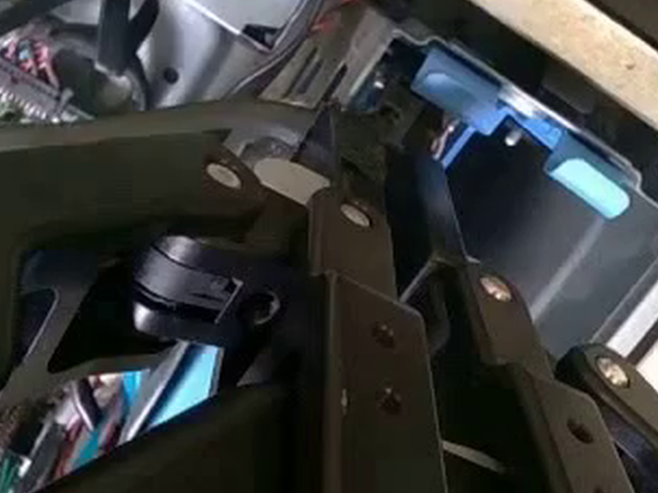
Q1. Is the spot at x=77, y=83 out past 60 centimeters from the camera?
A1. no

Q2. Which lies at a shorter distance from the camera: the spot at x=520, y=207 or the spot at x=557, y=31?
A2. the spot at x=557, y=31

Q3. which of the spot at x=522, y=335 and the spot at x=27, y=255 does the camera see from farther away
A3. the spot at x=522, y=335

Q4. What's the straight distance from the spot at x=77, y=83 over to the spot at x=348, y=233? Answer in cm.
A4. 20.7 centimeters

